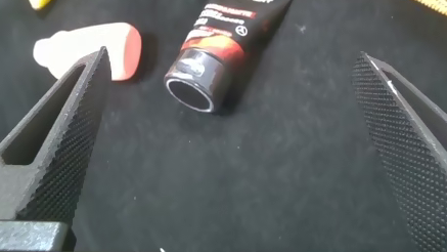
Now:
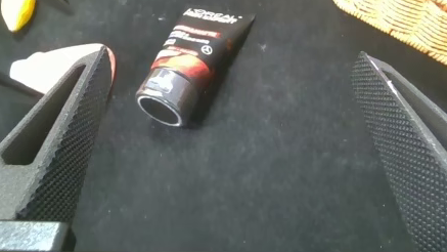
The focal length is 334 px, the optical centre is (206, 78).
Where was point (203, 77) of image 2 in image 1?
[236, 59]
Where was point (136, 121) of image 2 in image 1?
[164, 105]
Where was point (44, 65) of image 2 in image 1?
[67, 44]
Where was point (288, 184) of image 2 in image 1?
[329, 179]
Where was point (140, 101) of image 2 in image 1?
[169, 85]
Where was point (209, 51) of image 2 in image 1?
[243, 32]
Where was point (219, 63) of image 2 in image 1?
[254, 44]
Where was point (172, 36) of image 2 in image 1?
[203, 15]
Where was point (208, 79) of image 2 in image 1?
[242, 62]
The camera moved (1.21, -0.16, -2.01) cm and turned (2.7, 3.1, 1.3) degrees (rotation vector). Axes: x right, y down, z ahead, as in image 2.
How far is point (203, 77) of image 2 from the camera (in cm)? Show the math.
Match in image 1: (236, 59)
Lens distortion: small
Without the rotation = (236, 59) rotated by (-2.7, -3.1, -1.3) degrees = (218, 74)
Disparity in x = 218 - 203 = 15 px
Pixels from centre = 218 - 206 = 12 px
Depth = (focal length * move right - pixels from centre * move ahead) / disparity = (334 * 1.21 - 12 * (-2.01)) / 15 = (404.14 - (-24.12)) / 15 = 428.26 / 15 = 28.6 cm
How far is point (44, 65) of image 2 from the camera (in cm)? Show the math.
Match in image 1: (67, 44)
Lens distortion: small
Without the rotation = (67, 44) rotated by (-2.7, -3.1, -1.3) degrees = (45, 63)
Disparity in y = 63 - 65 = -2 px, too small to triangulate
Depth by eye: about 33.5 cm
